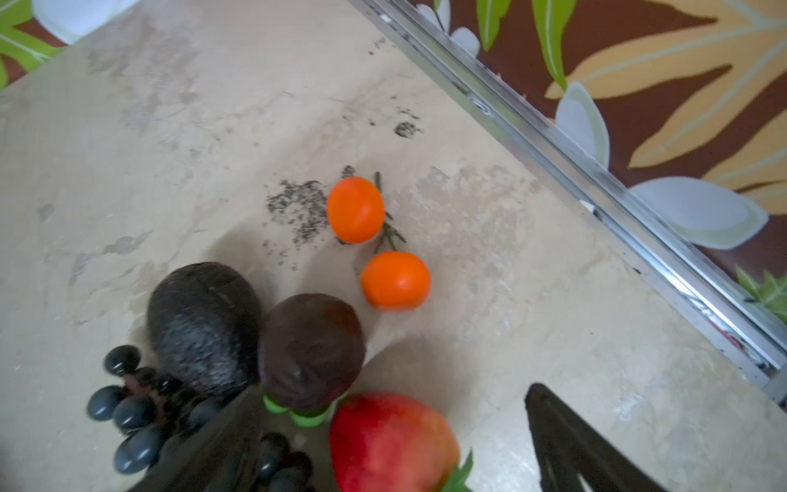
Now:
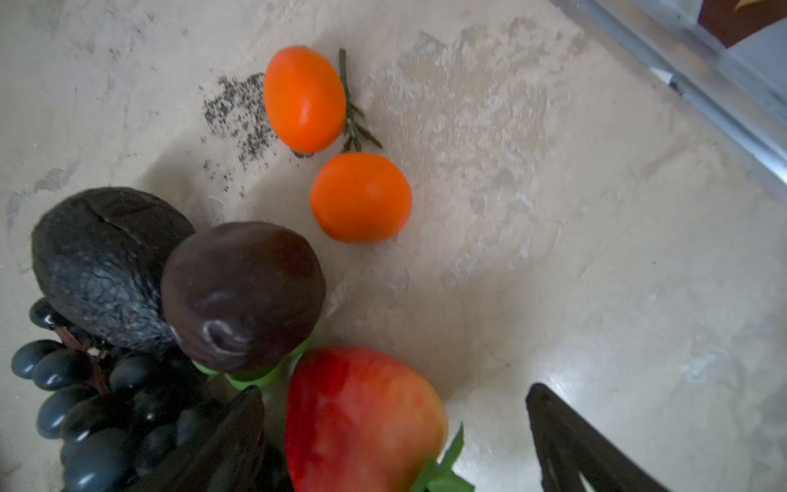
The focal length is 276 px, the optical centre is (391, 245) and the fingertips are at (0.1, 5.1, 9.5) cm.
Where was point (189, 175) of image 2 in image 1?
[250, 251]
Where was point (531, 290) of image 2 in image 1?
[513, 351]
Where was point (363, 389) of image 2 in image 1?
[402, 421]
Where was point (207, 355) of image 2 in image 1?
[293, 393]
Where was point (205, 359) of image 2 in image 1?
[290, 397]
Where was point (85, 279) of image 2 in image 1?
[195, 333]
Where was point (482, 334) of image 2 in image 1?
[479, 384]
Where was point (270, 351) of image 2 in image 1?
[332, 393]
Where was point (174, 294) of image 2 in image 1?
[274, 347]
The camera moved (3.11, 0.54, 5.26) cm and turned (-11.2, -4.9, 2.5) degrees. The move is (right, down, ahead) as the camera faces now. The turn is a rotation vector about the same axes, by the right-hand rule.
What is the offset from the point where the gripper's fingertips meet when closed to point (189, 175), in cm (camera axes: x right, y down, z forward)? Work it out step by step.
In image 1: (250, 251)
Lens distortion: small
Corrected for the turn = (250, 251) rotated by (11.2, 4.9, -2.5) degrees = (276, 203)
Disparity in x = 276 - 189 = 87 px
Pixels from centre = 276 - 391 = -115 px
Depth = (focal length * move right - pixels from centre * move ahead) / disparity = (276 * 3.11 - (-115) * 5.26) / 87 = (858.36 - (-604.9)) / 87 = 1463.26 / 87 = 16.8 cm
Right of the camera: about -12.3 cm
Down from the camera: about -4.0 cm
Offset = (right, down, depth) - fingertips = (-12.3, -4.0, 16.8) - (0.1, 5.1, 9.5) = (-12.4, -9.1, 7.3) cm
Between the fingers? no
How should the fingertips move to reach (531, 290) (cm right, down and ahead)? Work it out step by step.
In image 1: (513, 351)
Lens distortion: small
Corrected for the turn = (513, 351) rotated by (11.2, 4.9, -2.5) degrees = (538, 290)
Disparity in x = 538 - 531 = 7 px, too small to triangulate
Depth: about 12.8 cm
Right of the camera: about 6.5 cm
Down from the camera: about 1.9 cm
Offset = (right, down, depth) - fingertips = (6.5, 1.9, 12.8) - (0.1, 5.1, 9.5) = (6.4, -3.2, 3.3) cm
Between the fingers? no
